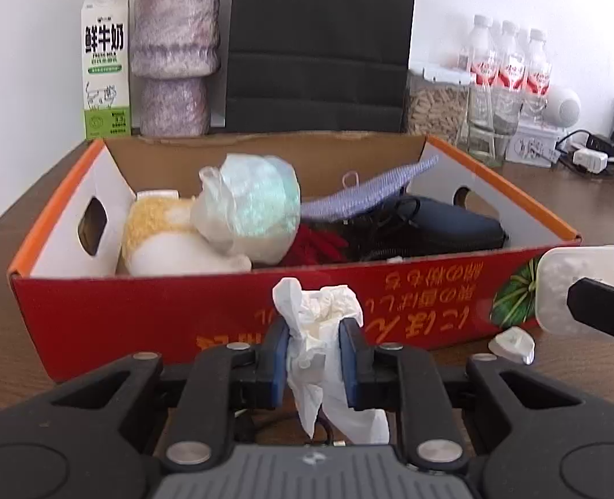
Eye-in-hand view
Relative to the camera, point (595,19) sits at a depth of 62.5 centimeters.
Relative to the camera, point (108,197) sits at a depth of 31.9 centimeters.
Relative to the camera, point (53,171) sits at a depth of 47.0 centimeters.
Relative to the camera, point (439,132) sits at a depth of 61.9 centimeters.
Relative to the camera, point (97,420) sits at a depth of 6.6 centimeters.
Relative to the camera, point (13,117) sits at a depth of 63.2 centimeters.
